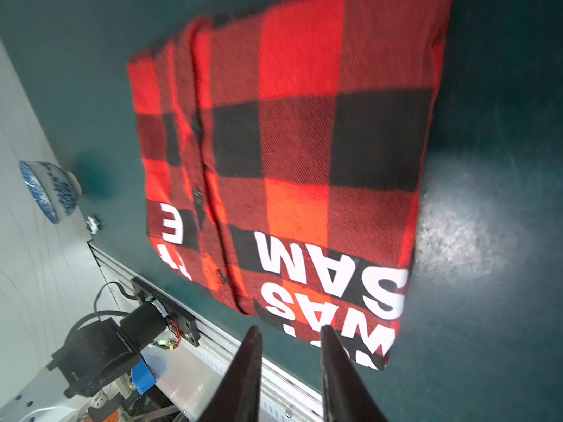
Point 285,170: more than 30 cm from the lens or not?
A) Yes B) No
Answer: B
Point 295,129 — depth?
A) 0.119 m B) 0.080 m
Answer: A
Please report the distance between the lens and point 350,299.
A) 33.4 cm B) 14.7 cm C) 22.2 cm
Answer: B
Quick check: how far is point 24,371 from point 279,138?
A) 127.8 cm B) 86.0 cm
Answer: B
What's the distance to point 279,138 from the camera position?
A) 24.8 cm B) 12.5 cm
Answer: B
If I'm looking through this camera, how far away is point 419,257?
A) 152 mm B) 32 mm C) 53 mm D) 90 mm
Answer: A
